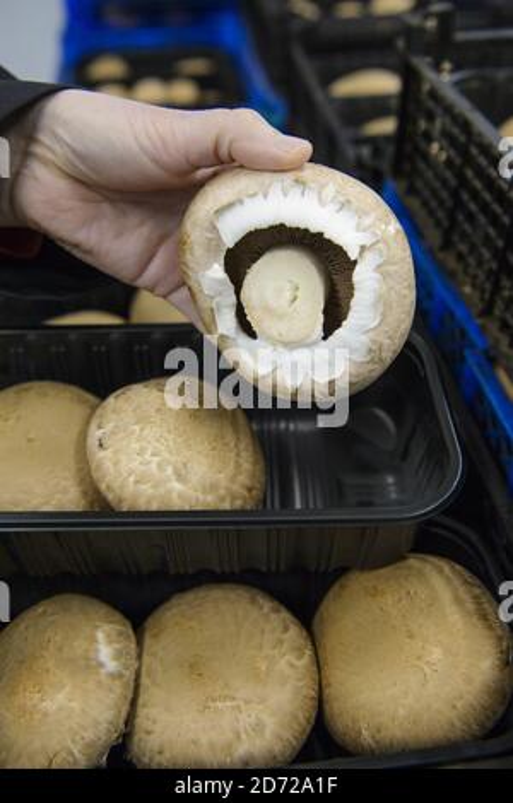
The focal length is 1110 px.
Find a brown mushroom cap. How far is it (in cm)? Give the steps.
Pixel: (339, 267)
Edge pixels: (190, 205), (412, 315)
Apparent size = √((412 − 190)² + (315 − 205)²) = 248 px
Physical size ≈ 7.4 cm
Depth = focal length × physical size / apparent size = 1110 × 7.4 / 248 = 33.1 cm
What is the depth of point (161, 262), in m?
0.406
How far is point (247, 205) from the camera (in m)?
0.329
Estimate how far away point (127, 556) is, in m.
0.360
